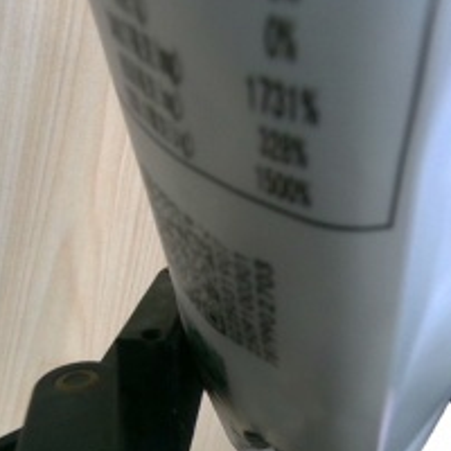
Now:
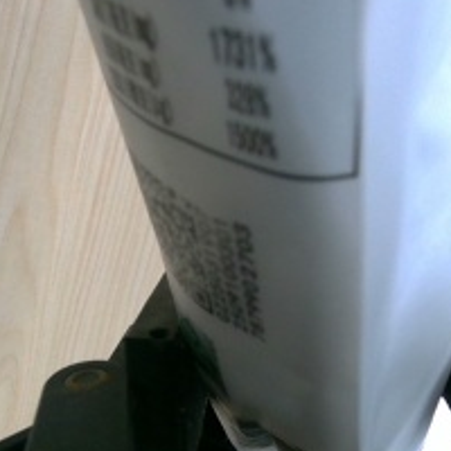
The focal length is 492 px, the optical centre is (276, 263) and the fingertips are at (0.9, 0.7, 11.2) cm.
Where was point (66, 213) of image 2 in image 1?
[109, 241]
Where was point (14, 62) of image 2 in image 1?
[57, 100]
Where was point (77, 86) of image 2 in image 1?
[115, 118]
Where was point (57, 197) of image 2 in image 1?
[100, 227]
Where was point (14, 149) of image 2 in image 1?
[59, 184]
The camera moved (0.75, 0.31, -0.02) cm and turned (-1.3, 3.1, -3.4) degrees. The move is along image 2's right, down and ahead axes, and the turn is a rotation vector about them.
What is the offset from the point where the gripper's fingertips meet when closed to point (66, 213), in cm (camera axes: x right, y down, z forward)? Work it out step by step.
Same point in image 1: (109, 241)
Lens distortion: small, but there's too little parallax to triangulate reliably
Depth by eye ≈ 24.1 cm
Right of the camera = (x - centre x) × depth / focal length = (66 - 276) × 24.1 / 492 = -10.3 cm
Down from the camera = (y - centre y) × depth / focal length = (213 - 263) × 24.1 / 492 = -2.4 cm
From the fingertips = (right, down, depth) - fingertips = (-10.3, -2.4, 24.1) - (0.9, 0.7, 11.2) = (-11.2, -3.1, 12.9) cm
If I closed now, would that point be between the fingertips? no
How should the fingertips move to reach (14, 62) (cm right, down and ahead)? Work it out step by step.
Same point in image 1: (57, 100)
Lens distortion: small
Corrected for the turn = (57, 100) rotated by (1.3, -3.1, 3.4) degrees = (33, 69)
Disparity in x = 33 - 14 = 19 px
Pixels from centre = 33 - 276 = -243 px
Depth = (focal length × move right - pixels from centre × move ahead) / disparity = (492 × 0.75 - (-243) × (-0.02)) / 19 = (369 - 4.86) / 19 = 364.14 / 19 = 19.2 cm
Right of the camera = (x - centre x) × depth / focal length = (14 - 276) × 19.2 / 492 = -10.2 cm
Down from the camera = (y - centre y) × depth / focal length = (62 - 263) × 19.2 / 492 = -7.8 cm
From the fingertips = (right, down, depth) - fingertips = (-10.2, -7.8, 19.2) - (0.9, 0.7, 11.2) = (-11.1, -8.5, 8.0) cm
If I closed now, would that point be between the fingertips? no
